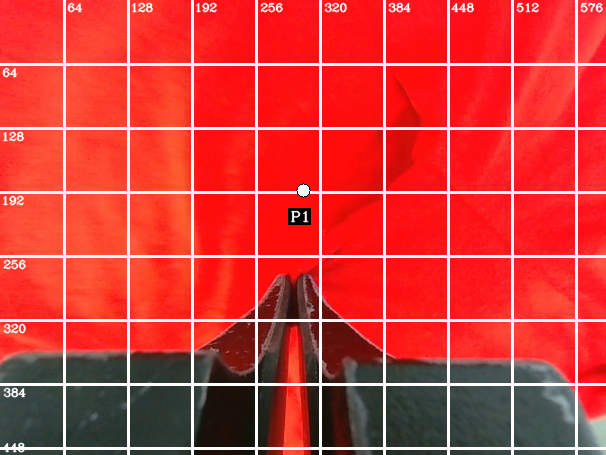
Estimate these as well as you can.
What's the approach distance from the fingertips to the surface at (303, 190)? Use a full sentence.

In the pointing direction, the distance still to close between the jaws and the surface at (303, 190) is 1.8 inches.

